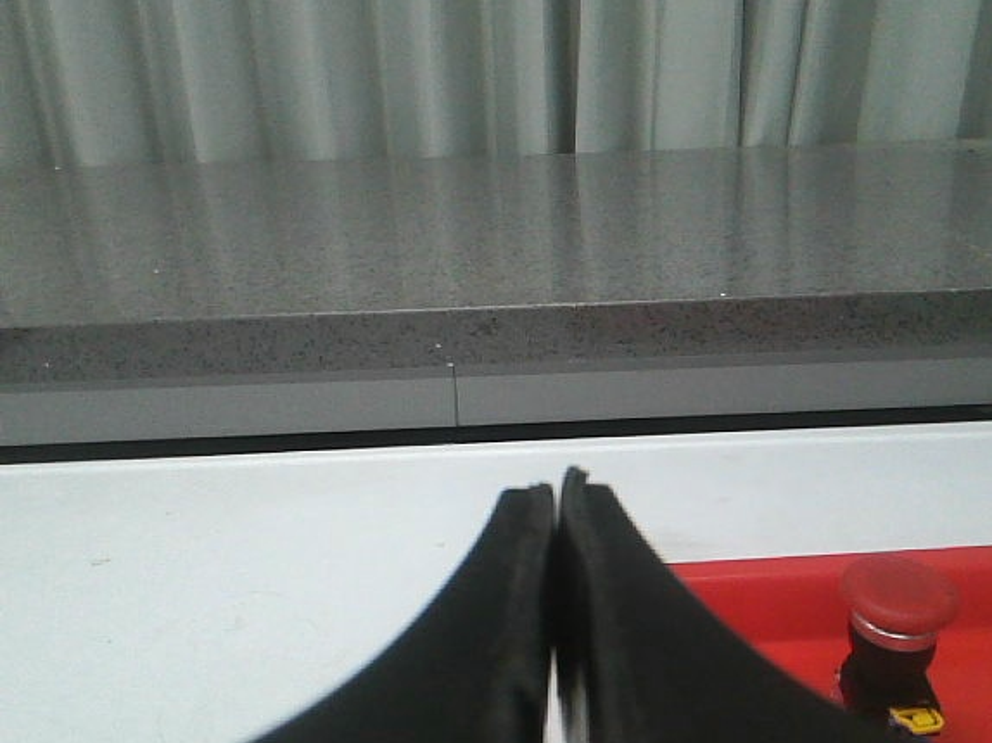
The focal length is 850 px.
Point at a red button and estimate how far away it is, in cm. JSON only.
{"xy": [897, 622], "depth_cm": 28.2}
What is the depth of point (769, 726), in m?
0.06
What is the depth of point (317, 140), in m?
1.03
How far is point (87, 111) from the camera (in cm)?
100.6
